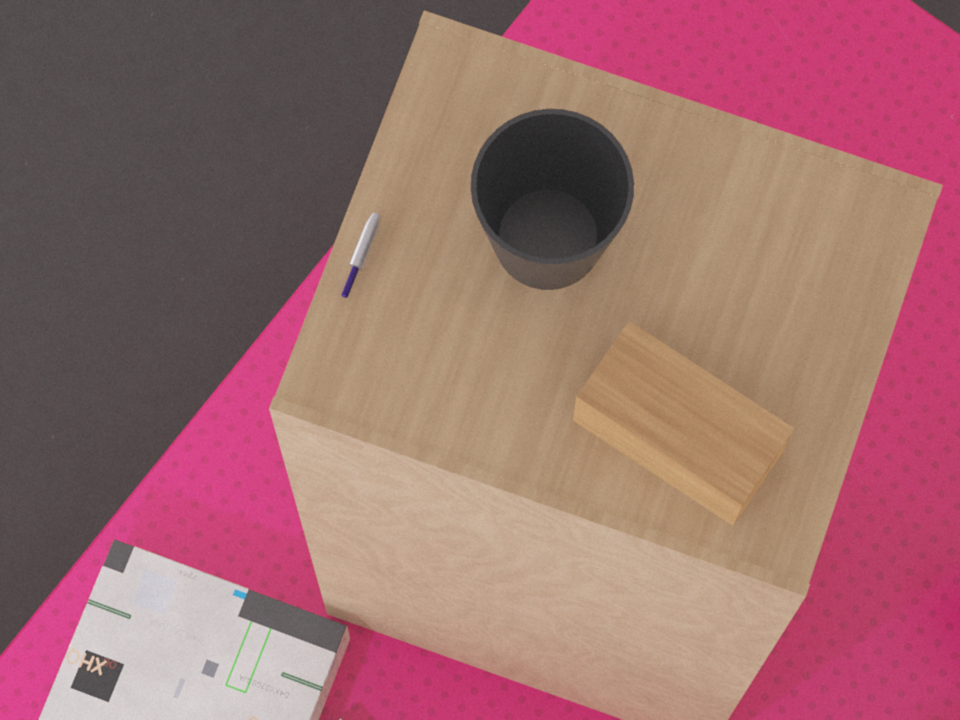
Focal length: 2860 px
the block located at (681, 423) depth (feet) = 5
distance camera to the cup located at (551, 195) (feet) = 5
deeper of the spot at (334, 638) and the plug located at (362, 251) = spot at (334, 638)
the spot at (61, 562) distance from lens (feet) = 9
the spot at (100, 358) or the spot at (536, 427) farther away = spot at (100, 358)
